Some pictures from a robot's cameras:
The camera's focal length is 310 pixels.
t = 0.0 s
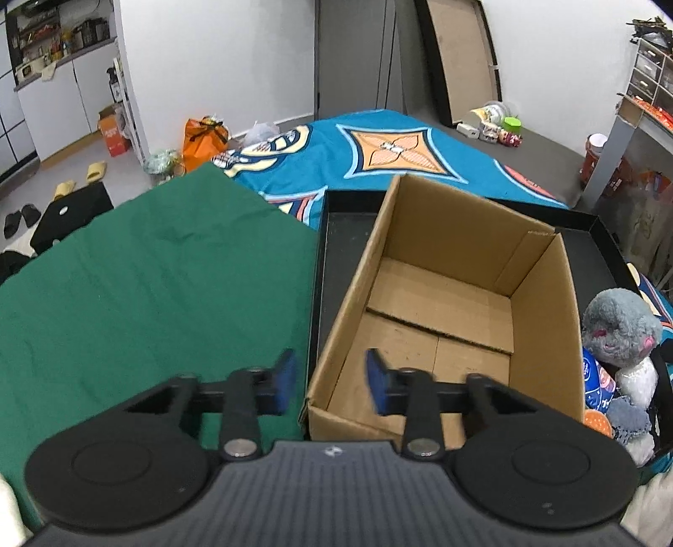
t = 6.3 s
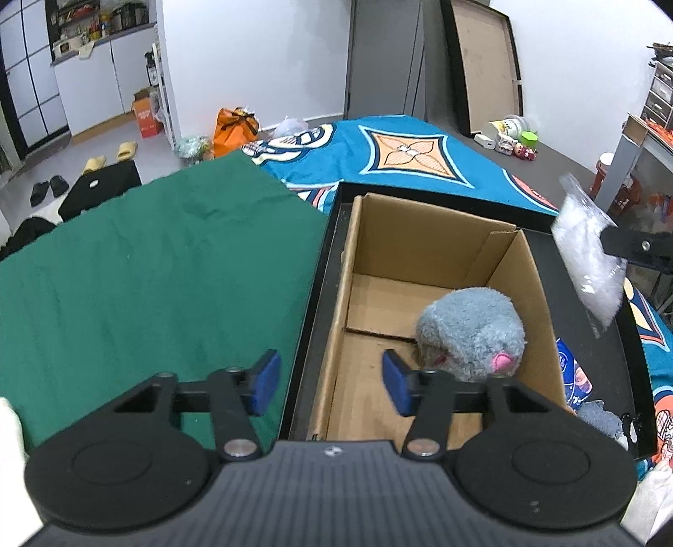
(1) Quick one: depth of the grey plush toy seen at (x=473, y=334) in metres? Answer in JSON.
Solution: {"value_m": 0.184}
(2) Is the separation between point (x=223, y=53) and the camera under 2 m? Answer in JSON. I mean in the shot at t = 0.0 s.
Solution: {"value": true}
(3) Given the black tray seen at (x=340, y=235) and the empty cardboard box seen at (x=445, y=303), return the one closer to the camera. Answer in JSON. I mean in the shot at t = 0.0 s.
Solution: {"value": "empty cardboard box"}
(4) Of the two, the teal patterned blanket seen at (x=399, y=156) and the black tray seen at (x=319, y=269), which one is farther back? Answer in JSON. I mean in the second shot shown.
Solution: {"value": "teal patterned blanket"}
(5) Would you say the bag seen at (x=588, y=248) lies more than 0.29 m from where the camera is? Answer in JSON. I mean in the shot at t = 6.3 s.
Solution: {"value": false}
